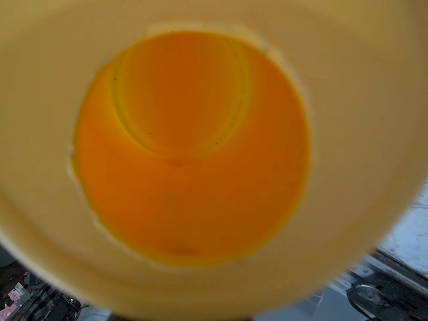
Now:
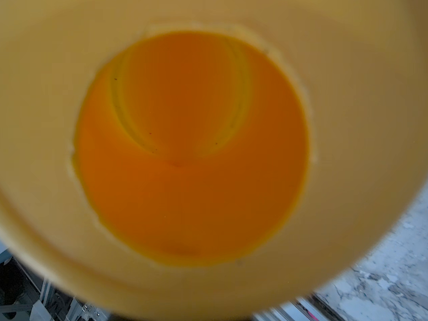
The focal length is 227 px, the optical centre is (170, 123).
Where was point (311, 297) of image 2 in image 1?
hidden
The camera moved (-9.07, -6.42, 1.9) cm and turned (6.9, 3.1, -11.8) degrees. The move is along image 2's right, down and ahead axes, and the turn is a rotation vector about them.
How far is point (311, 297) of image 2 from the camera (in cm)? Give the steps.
Match in image 1: hidden, so can't triangulate
Estimated depth ≈ 28.9 cm
